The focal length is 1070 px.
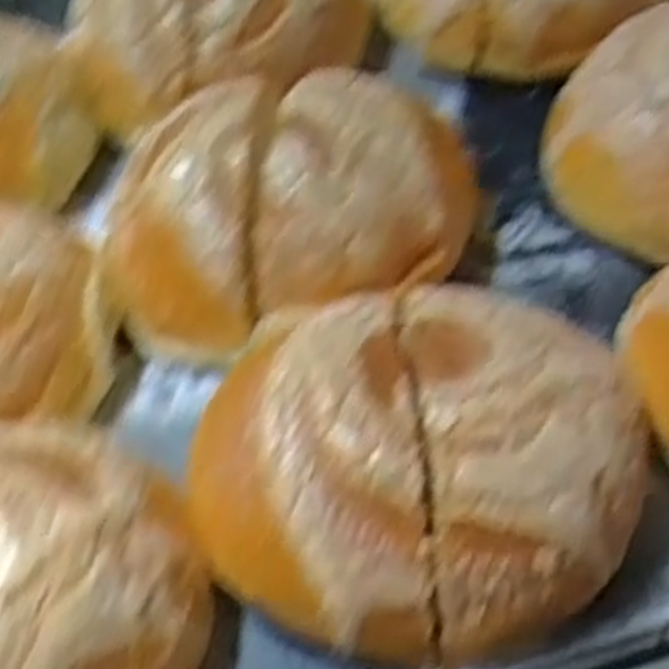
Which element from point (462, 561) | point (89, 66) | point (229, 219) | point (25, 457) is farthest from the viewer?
point (89, 66)

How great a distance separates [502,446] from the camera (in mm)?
307

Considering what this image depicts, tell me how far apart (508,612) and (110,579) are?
4.57 inches

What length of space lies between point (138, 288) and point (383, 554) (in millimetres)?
153

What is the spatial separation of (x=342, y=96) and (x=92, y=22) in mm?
148

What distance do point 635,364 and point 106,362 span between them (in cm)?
19.3

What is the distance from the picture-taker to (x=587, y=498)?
31.1 centimetres

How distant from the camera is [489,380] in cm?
32.0

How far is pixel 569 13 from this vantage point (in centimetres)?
46.6

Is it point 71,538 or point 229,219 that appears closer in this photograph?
point 71,538

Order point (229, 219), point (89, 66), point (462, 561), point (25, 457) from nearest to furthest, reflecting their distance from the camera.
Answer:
point (462, 561)
point (25, 457)
point (229, 219)
point (89, 66)

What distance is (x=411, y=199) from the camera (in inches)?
15.16

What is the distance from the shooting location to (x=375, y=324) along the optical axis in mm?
344

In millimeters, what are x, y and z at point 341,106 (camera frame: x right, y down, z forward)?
(2, -85, 398)

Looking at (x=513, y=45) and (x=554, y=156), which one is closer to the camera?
(x=554, y=156)

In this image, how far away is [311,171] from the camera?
0.389 meters

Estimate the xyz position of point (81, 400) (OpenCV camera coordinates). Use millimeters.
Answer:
(-95, 25, 403)

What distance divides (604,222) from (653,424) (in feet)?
0.295

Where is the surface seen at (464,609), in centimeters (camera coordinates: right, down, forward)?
(3.7, 7.9, 30.7)

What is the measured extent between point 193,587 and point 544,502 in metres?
0.112

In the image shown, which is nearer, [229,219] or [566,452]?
[566,452]

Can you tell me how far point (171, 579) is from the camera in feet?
1.075

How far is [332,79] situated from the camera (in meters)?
0.413
